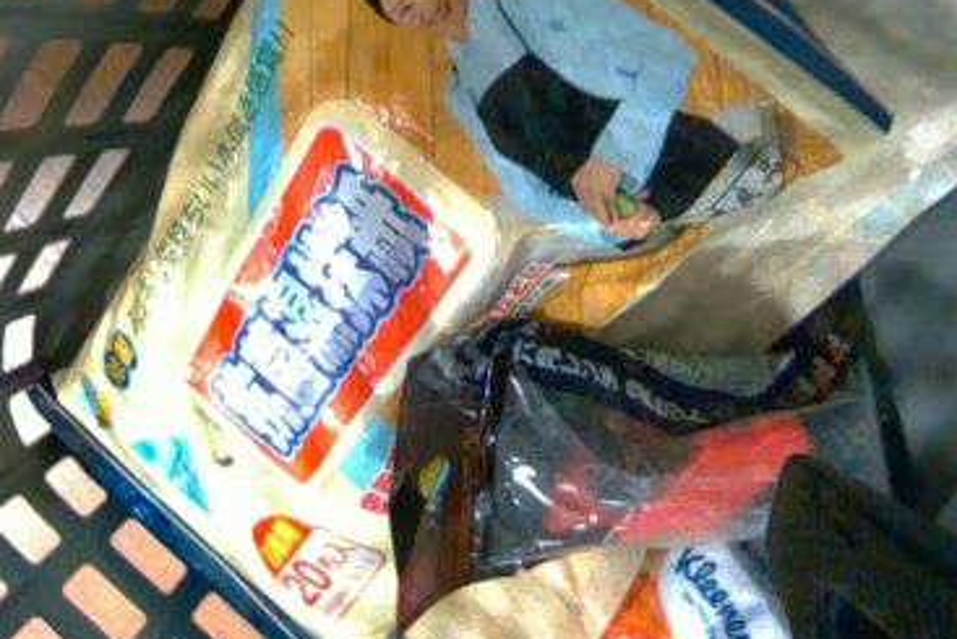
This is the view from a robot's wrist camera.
1. how far to the white printed label seen at column 726, row 627 from the fingertips
15.5 centimetres
